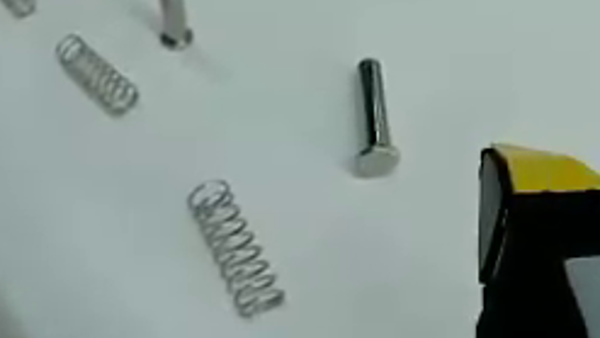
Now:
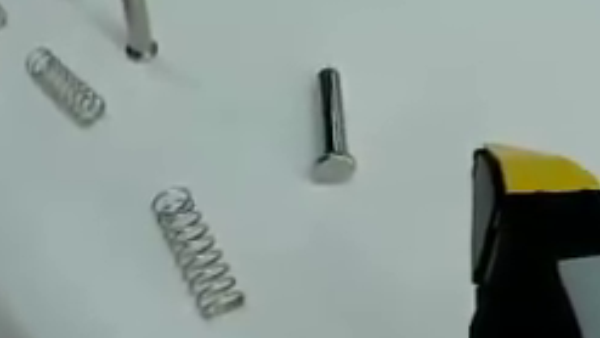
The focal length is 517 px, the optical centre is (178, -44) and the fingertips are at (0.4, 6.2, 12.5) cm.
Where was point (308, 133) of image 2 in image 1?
[349, 125]
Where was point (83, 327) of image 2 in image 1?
[115, 325]
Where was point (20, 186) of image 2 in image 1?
[48, 177]
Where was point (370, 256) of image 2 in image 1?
[411, 252]
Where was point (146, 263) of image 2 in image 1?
[182, 259]
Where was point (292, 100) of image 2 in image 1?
[332, 92]
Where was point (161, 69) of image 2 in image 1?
[197, 57]
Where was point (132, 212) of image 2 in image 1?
[167, 206]
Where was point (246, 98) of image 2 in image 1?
[284, 88]
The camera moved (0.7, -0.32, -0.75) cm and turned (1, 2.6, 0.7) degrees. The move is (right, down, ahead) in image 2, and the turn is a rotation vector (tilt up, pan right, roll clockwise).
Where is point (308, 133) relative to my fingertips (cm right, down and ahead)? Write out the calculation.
Same point in image 1: (349, 125)
Lens distortion: too large to triangulate
Estimated depth ≈ 22.5 cm
Right of the camera ≈ 6.0 cm
Down from the camera ≈ 8.2 cm
Offset = (right, down, depth) − fingertips = (6.0, 8.2, 22.5) − (0.4, 6.2, 12.5) = (5.6, 2.0, 10.0) cm
Between the fingers? no
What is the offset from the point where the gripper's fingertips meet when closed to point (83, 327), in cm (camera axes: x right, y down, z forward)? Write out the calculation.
Same point in image 1: (115, 325)
Lens distortion: too large to triangulate
Estimated depth ≈ 14.3 cm
Right of the camera ≈ -3.3 cm
Down from the camera ≈ 12.9 cm
Offset = (right, down, depth) − fingertips = (-3.3, 12.9, 14.3) − (0.4, 6.2, 12.5) = (-3.7, 6.7, 1.8) cm
Between the fingers? no
